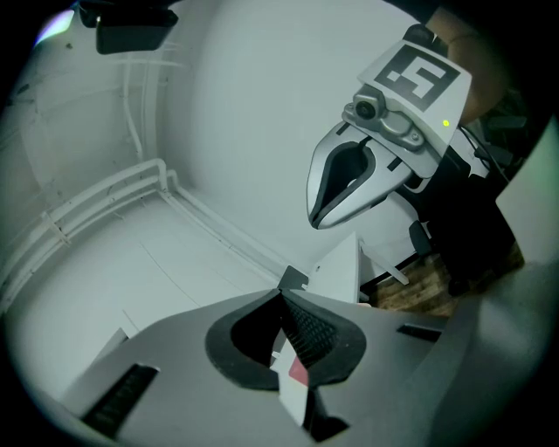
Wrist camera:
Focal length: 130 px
Q: I'm wondering how far the spot at (247, 173) is from the spot at (225, 184).
1) 32.9 cm
2) 20.8 cm
A: 1
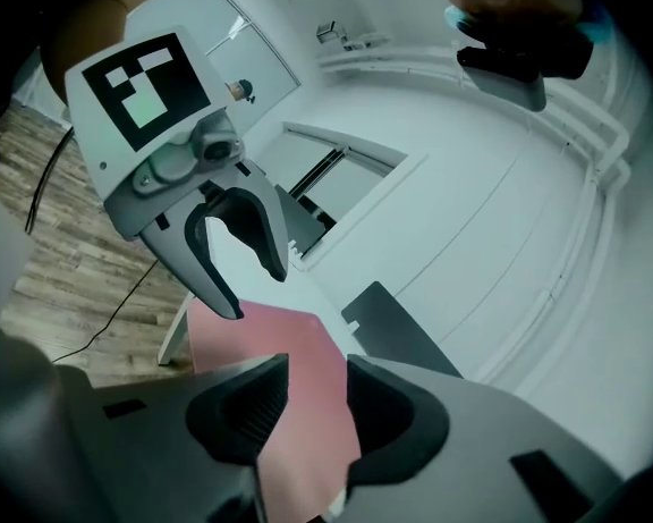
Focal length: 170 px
Q: I'm wondering how far the spot at (264, 202) is from the spot at (403, 174).
1) 115.4 cm
2) 1031.3 cm
3) 497.0 cm
4) 239.5 cm
A: 1
